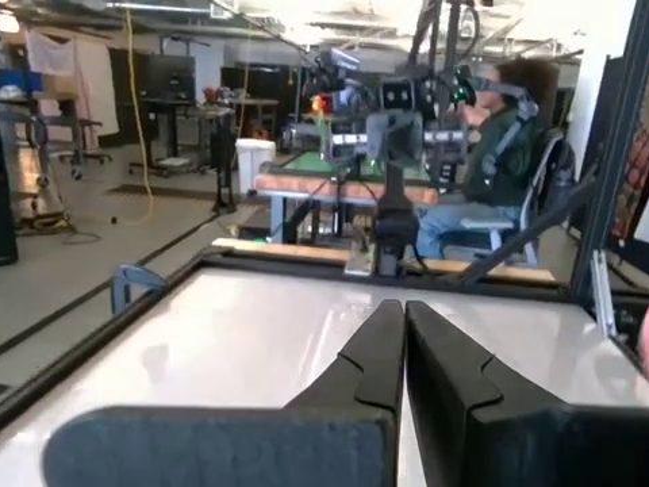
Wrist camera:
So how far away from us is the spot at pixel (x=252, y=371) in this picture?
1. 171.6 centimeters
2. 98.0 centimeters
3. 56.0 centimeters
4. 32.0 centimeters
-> 3
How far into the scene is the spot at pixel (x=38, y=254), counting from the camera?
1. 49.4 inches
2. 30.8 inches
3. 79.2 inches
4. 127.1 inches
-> 4
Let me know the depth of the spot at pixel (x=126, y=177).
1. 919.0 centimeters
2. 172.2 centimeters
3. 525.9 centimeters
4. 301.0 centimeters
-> 3
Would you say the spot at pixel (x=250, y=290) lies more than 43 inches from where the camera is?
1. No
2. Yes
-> 1
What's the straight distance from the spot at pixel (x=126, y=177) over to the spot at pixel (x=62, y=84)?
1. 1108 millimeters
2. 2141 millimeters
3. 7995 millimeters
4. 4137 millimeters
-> 1
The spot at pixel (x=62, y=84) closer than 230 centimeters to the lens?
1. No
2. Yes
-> 1
